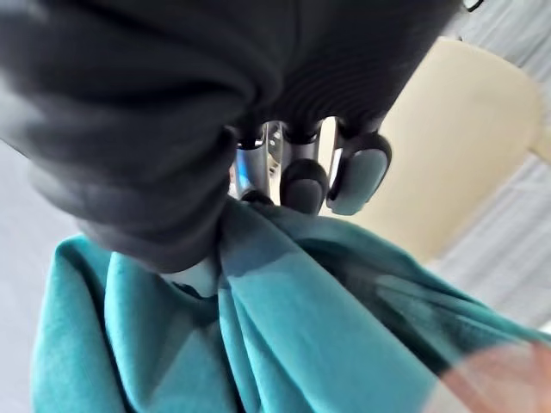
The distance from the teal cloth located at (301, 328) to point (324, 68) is 72 mm.
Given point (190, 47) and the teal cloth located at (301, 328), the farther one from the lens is the teal cloth located at (301, 328).
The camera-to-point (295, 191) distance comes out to 103 mm.
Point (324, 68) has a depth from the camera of 60 mm.
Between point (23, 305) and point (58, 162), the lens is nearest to point (58, 162).
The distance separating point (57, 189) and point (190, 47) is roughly 38 mm.
